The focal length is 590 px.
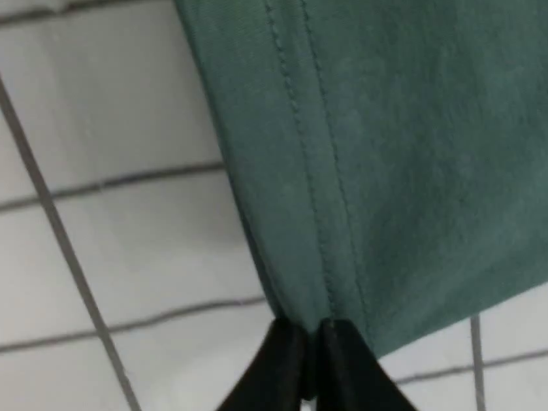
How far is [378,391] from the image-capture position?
0.086 m

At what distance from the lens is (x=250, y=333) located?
0.156m

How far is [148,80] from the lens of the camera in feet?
0.421

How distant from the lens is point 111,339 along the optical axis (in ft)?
0.509

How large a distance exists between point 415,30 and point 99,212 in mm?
82

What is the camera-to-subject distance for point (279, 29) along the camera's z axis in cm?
11.8

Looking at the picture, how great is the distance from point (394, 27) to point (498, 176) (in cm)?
4.2

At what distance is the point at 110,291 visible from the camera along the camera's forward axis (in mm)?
149

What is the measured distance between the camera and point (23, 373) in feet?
0.518

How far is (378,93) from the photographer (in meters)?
0.126

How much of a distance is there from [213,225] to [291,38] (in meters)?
0.049

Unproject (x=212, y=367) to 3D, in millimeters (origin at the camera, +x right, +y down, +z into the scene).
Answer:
(-17, 44, 161)

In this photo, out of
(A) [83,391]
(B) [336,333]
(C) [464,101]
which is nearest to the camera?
(B) [336,333]

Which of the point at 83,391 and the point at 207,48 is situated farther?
the point at 83,391

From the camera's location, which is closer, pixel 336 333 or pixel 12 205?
pixel 336 333

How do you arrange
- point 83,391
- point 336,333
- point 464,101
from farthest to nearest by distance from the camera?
point 83,391, point 464,101, point 336,333

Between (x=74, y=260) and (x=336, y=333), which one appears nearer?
(x=336, y=333)

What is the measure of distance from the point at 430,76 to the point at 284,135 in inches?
1.33

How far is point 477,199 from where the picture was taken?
13.4cm

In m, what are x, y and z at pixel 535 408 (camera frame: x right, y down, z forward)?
(0.079, 0.061, 0.174)

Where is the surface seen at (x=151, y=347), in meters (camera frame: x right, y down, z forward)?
(-0.032, 0.038, 0.157)
